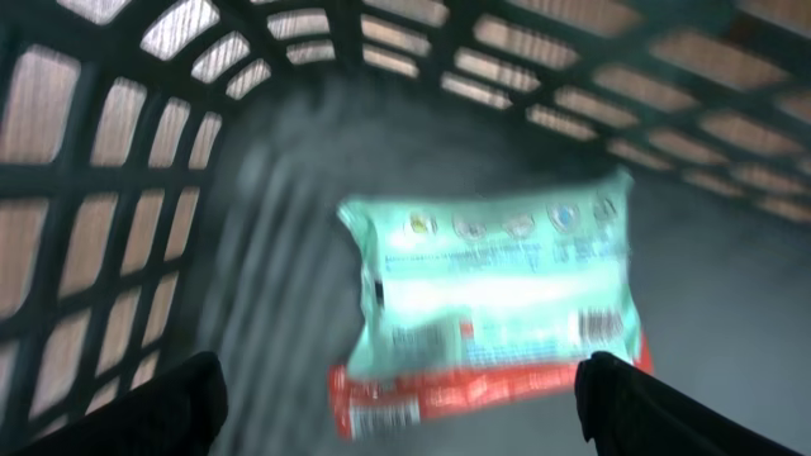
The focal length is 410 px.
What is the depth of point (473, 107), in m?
0.185
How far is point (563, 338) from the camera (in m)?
0.171
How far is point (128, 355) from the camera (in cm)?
17.1
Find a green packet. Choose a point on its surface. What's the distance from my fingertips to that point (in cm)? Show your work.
Where the fingertips would meet: at (403, 374), depth ~ 9.5 cm
Green packet: at (494, 272), depth ~ 16.1 cm
Ahead = object depth - fingertip depth = 16.1 - 9.5 = 6.6 cm
Right of the fingertips ~ 3.5 cm
Down from the fingertips ~ -1.6 cm
Total distance = sqrt(ahead**2 + right**2 + down**2) = sqrt(6.6**2 + 3.5**2 + (-1.6)**2) = 7.6 cm
